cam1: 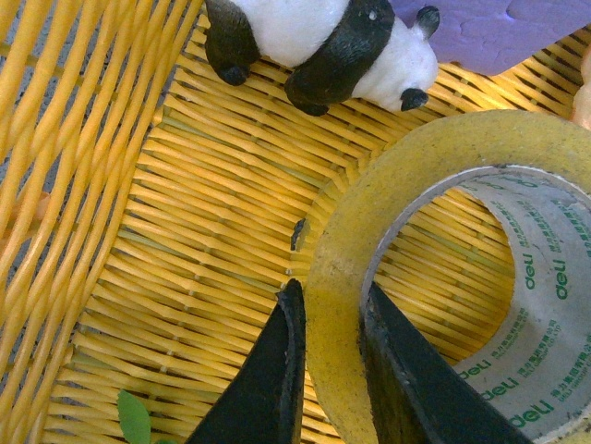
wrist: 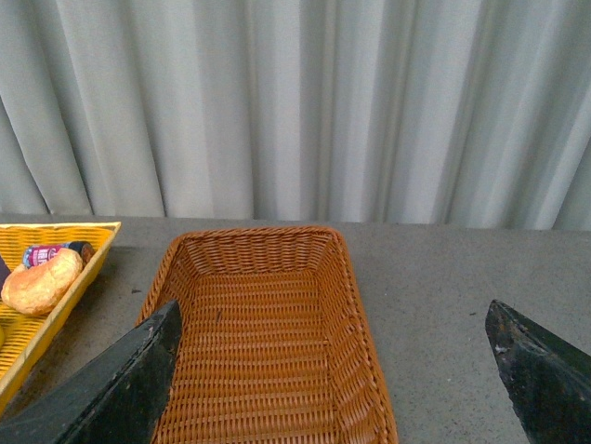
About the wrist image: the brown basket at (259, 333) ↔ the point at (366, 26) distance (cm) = 46
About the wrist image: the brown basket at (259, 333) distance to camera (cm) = 45
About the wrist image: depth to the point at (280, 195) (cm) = 71
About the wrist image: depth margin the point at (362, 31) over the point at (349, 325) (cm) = 15
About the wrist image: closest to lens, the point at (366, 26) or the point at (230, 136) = point at (366, 26)
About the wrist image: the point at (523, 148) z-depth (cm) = 63
